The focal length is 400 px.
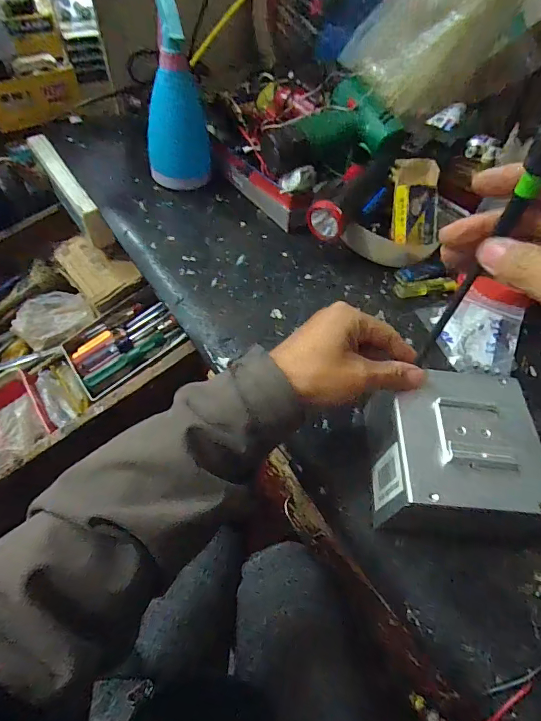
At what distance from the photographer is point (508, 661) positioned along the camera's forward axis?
0.898 ft

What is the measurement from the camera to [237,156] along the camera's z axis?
537 mm

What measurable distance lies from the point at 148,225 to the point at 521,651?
0.56 m

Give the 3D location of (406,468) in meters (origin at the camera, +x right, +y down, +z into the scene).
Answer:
(0.093, 0.075, 0.272)

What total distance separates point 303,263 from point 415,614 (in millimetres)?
370

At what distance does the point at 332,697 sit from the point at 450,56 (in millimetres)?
718

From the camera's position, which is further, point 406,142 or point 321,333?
point 406,142

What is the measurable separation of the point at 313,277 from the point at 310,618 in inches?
14.61

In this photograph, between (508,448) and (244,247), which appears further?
(244,247)

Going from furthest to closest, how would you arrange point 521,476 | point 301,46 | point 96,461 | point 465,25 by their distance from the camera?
point 301,46 > point 465,25 > point 521,476 > point 96,461

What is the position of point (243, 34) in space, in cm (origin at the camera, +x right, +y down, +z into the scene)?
(-4.6, -55.3, 67.1)

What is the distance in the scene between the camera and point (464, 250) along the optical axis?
0.24 metres

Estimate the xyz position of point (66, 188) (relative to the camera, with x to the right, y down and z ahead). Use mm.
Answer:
(-272, -230, 528)

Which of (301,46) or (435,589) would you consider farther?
(301,46)

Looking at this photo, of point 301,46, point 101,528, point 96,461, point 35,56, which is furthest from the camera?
point 301,46

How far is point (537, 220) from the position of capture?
0.690 ft

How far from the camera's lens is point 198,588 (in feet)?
1.34

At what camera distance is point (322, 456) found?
35.4cm

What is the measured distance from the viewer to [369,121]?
0.49 m

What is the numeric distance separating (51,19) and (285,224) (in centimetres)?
50.0

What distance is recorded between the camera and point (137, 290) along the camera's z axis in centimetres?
55.6

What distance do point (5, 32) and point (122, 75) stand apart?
0.16m

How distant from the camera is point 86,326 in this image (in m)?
0.55
